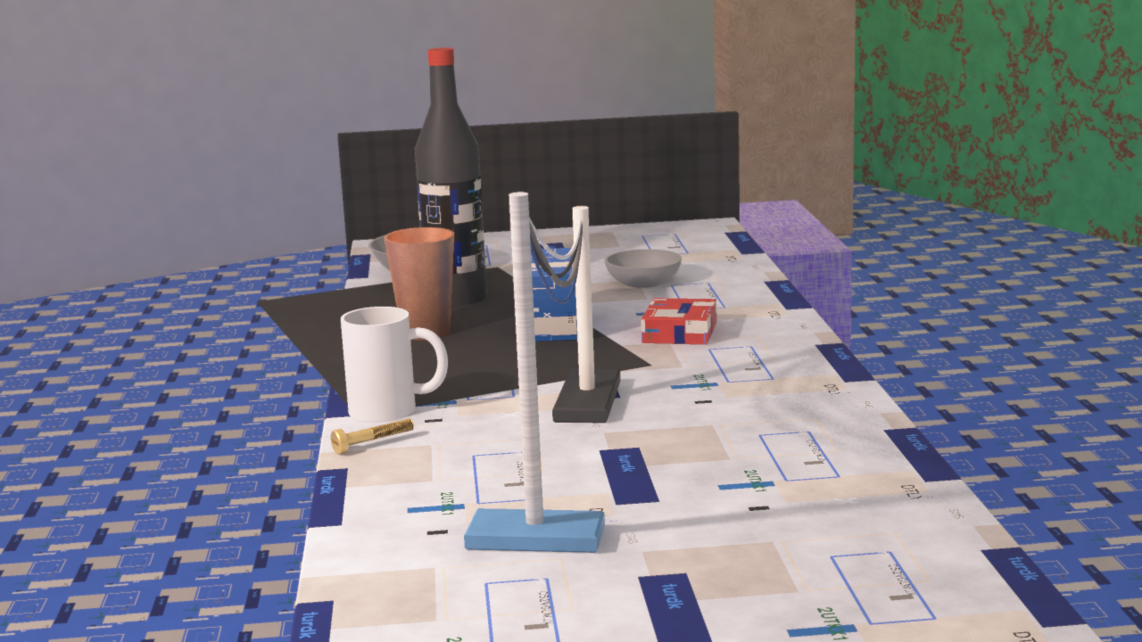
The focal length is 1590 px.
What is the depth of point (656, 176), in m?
2.289
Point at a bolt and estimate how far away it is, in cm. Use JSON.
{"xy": [368, 434], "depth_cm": 146.2}
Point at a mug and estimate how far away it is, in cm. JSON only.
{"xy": [384, 363], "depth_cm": 151.9}
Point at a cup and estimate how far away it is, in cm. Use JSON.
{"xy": [423, 275], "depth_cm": 175.2}
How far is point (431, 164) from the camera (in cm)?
186.3
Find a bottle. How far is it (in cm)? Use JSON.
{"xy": [451, 180], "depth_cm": 186.5}
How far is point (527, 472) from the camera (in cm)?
123.9
